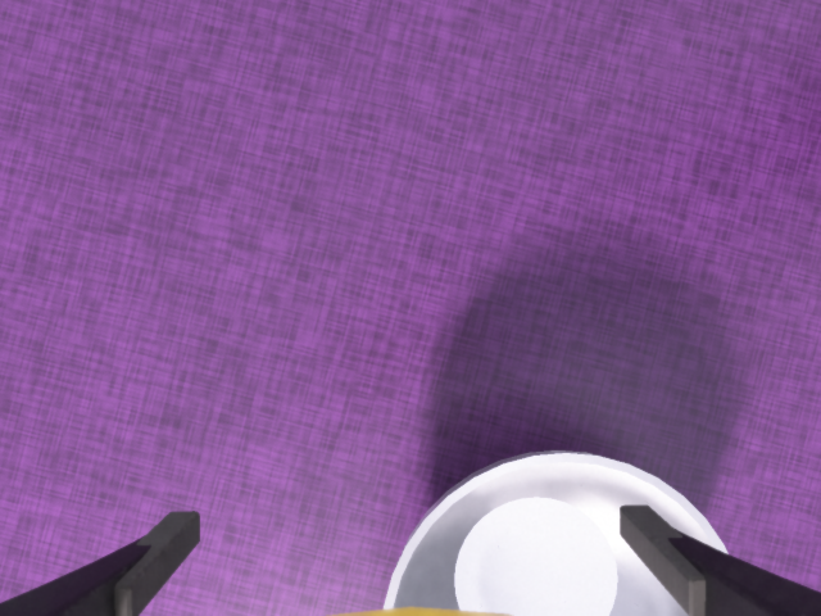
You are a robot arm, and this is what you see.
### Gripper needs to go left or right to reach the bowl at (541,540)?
The bowl? right.

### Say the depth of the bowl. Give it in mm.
I'd say 208 millimeters.

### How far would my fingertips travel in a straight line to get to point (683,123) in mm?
It measures 192 millimeters.

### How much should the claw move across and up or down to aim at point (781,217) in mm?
Move 152 millimeters right and 81 millimeters up.

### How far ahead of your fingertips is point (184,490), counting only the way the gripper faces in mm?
Point (184,490): 92 millimeters.

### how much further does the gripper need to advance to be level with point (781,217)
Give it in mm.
About 99 millimeters.

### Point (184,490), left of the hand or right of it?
Going by the photo, left.

